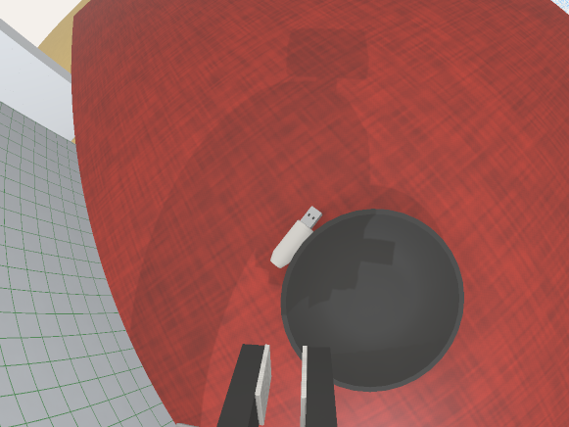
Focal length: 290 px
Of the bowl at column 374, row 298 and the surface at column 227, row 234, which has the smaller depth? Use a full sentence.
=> The nearer to the camera, of the bowl at column 374, row 298 and the surface at column 227, row 234, is the bowl at column 374, row 298.
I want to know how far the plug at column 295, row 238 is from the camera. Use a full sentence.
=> Along the camera's viewing axis, the plug at column 295, row 238 is 17.4cm out.
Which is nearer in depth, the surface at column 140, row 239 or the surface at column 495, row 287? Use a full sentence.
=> Of the surface at column 140, row 239 and the surface at column 495, row 287, the shallower in depth is the surface at column 495, row 287.
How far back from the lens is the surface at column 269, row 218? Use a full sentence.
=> The depth of the surface at column 269, row 218 is 19.3cm.
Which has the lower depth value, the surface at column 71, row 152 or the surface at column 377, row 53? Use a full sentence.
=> When the surface at column 71, row 152 and the surface at column 377, row 53 are compared by distance to the camera, the closer is the surface at column 377, row 53.
